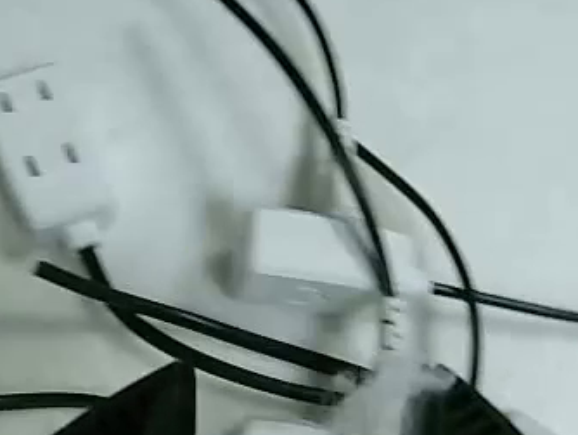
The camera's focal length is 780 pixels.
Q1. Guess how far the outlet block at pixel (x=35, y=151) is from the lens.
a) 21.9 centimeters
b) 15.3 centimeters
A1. a)

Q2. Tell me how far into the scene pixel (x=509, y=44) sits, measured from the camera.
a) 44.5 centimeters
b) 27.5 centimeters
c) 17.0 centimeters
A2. b)

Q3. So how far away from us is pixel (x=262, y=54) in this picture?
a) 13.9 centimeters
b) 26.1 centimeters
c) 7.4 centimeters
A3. b)

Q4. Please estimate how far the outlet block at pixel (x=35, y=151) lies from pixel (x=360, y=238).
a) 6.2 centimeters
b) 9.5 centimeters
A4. b)

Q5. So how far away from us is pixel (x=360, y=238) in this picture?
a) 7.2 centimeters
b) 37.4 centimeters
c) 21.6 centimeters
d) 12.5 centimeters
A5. c)

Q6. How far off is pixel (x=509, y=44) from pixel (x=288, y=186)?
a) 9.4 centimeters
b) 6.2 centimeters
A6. a)

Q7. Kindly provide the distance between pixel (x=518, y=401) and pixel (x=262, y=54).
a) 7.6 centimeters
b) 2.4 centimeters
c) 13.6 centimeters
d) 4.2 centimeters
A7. c)

